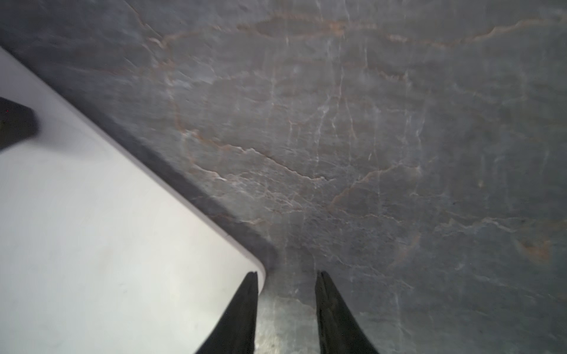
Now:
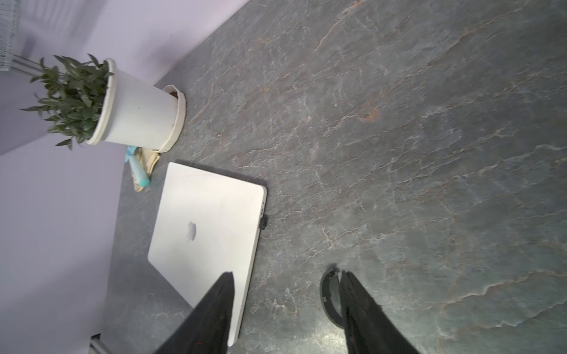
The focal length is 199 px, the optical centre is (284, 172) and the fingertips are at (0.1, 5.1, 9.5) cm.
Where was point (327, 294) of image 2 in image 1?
out of view
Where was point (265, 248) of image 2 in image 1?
out of view
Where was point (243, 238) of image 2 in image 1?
out of view
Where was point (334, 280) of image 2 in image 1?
out of view
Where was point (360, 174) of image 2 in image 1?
[483, 349]
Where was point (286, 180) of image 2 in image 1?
[321, 273]
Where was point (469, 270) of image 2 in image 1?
out of view
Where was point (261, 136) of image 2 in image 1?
[287, 132]
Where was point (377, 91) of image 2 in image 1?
[561, 212]
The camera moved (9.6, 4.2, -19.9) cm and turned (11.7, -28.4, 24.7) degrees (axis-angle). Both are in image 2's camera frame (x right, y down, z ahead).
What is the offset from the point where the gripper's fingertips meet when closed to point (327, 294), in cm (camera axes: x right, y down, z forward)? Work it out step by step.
In image 1: out of view, so can't triangulate
Depth by eye ~ 22.1 cm
Right of the camera ~ 4.8 cm
Down from the camera ~ 12.7 cm
Offset = (right, down, depth) - fingertips = (4.8, 12.7, 22.1) - (0.1, 5.1, 9.5) = (4.7, 7.6, 12.6) cm
Between the fingers? no
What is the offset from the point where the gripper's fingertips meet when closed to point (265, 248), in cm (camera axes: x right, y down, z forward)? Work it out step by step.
In image 1: out of view, so can't triangulate
Depth by eye ~ 28.0 cm
Right of the camera ~ -2.7 cm
Down from the camera ~ 10.1 cm
Offset = (right, down, depth) - fingertips = (-2.7, 10.1, 28.0) - (0.1, 5.1, 9.5) = (-2.8, 5.0, 18.5) cm
Between the fingers? no
